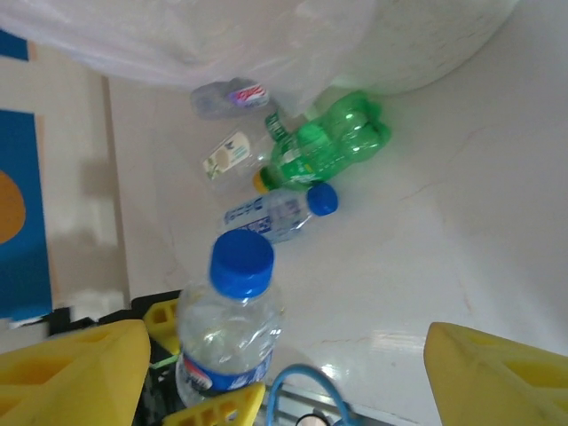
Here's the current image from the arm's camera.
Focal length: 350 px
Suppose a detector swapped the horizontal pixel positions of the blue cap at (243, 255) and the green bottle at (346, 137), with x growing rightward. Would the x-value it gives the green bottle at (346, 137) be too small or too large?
too small

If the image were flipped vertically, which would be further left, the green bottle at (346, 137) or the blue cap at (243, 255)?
the blue cap

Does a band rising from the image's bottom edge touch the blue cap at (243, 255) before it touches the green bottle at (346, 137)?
yes

